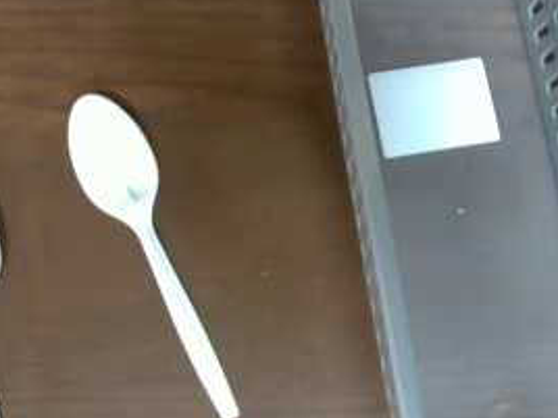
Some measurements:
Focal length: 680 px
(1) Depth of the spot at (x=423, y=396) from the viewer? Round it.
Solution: approximately 32 centimetres
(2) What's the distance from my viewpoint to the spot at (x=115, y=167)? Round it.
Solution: approximately 33 centimetres
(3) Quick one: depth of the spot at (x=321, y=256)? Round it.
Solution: approximately 33 centimetres
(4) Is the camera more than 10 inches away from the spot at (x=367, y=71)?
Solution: yep
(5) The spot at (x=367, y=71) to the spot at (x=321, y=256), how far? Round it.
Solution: approximately 10 centimetres
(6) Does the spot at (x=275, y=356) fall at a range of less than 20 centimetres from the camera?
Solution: nope
